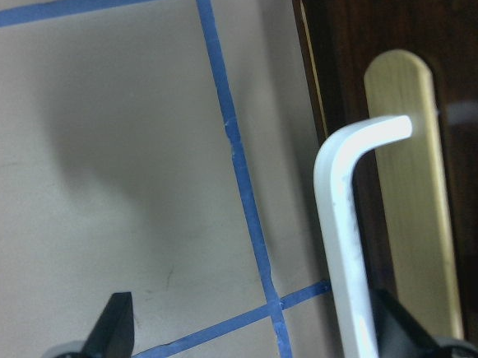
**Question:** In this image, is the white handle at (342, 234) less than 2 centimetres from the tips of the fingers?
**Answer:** No

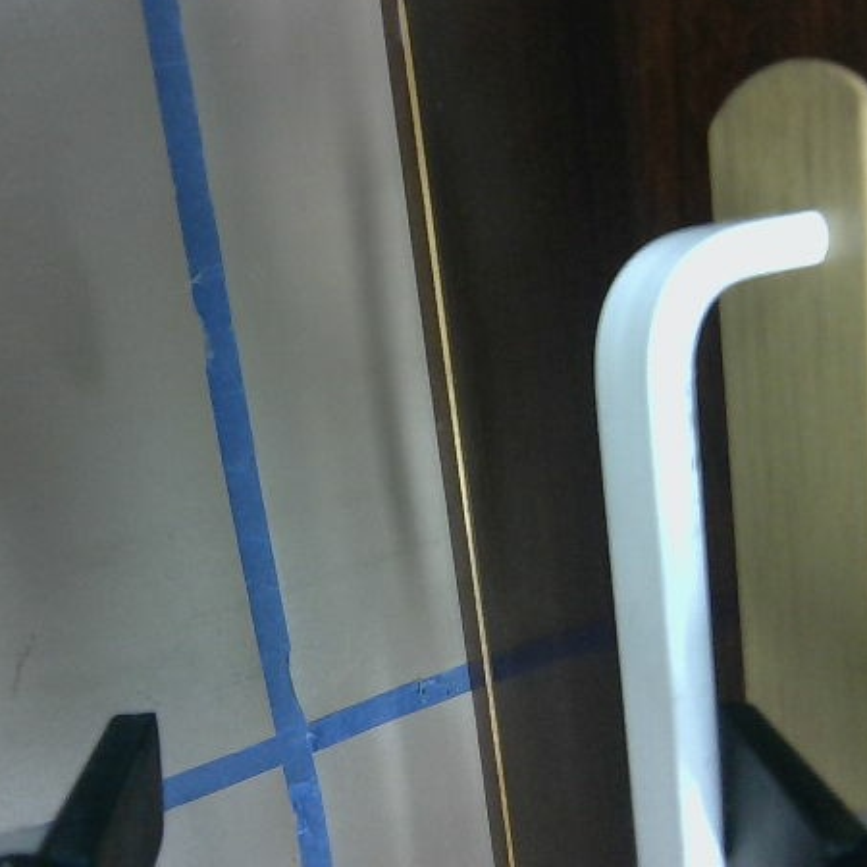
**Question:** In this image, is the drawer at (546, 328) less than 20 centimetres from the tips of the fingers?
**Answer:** Yes

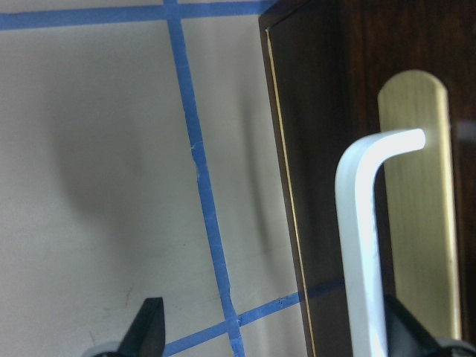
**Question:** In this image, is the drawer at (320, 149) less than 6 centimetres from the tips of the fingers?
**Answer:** No

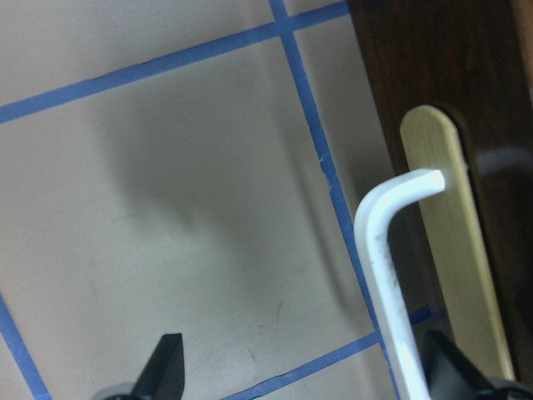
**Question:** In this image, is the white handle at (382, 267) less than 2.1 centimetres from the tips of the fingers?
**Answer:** No

